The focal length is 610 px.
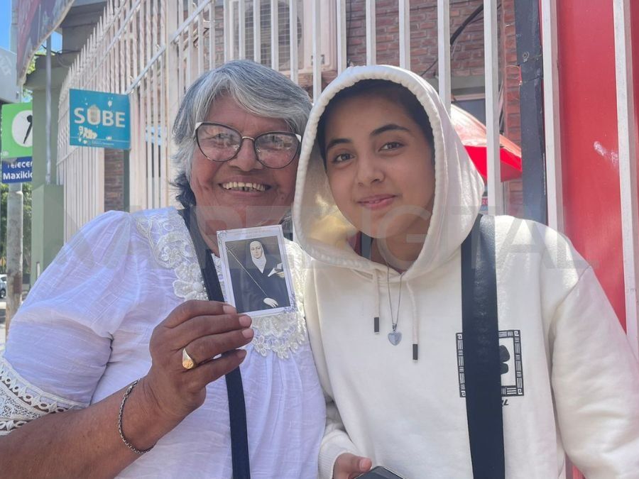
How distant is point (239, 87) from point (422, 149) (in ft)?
1.82

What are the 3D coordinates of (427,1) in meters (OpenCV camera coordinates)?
(1.01, -2.24, 5.78)

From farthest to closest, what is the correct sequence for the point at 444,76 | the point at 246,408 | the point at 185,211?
the point at 444,76 > the point at 185,211 > the point at 246,408

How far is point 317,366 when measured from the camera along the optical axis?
1.74m

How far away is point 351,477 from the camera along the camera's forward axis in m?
1.47

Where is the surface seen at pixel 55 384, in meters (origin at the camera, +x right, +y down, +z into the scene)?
(-0.62, 0.34, 1.42)

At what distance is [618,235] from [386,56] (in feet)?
14.4

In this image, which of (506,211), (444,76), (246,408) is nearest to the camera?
(246,408)

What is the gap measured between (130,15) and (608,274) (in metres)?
4.77

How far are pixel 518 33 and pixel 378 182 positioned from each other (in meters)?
0.98

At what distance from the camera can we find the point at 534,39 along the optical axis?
6.91 feet

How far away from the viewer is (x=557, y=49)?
2.06m

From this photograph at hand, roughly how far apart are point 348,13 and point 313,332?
5.23 meters

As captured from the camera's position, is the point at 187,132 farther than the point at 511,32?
No

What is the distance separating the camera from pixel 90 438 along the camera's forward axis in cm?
136

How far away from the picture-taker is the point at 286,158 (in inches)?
71.3

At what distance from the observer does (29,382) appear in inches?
55.3

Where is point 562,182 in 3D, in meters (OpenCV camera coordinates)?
(0.82, -0.19, 2.07)

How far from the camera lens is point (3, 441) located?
139 centimetres

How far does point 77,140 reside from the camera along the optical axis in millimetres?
5440

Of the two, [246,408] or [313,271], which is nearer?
[246,408]

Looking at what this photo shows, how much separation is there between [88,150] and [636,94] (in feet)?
20.4

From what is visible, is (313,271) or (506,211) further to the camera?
(506,211)
